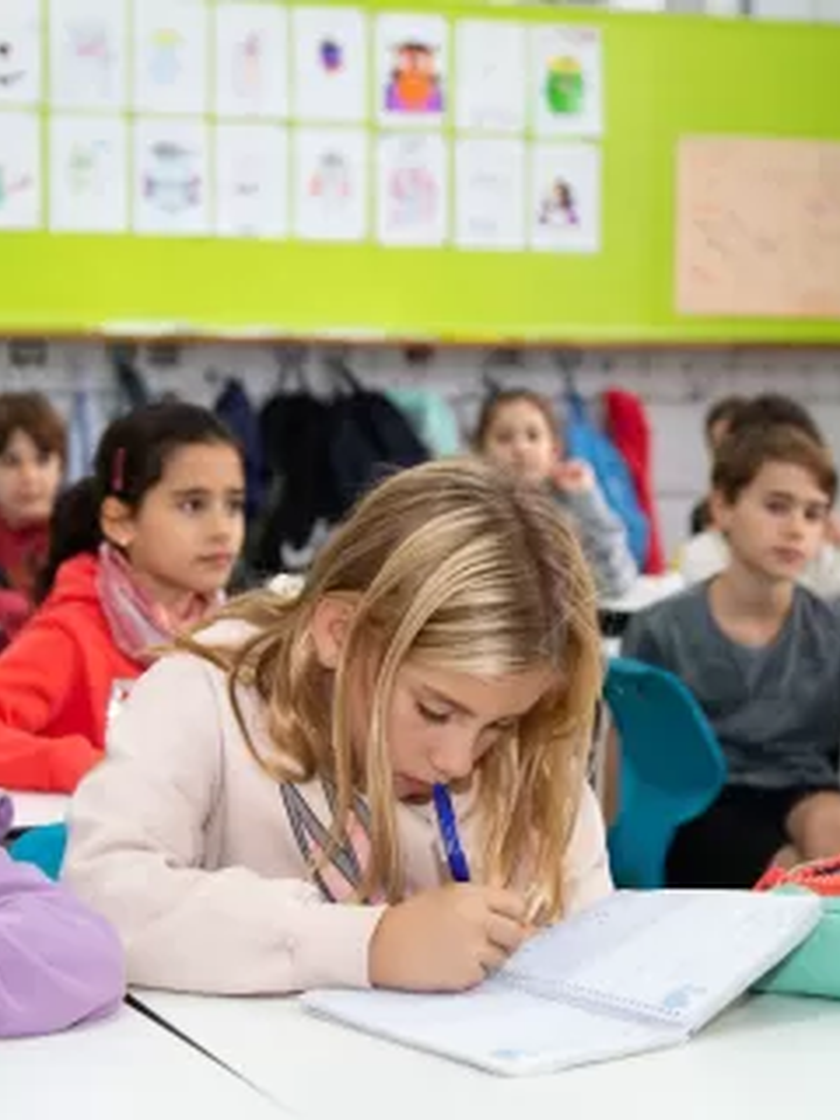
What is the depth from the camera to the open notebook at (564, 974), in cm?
168.8
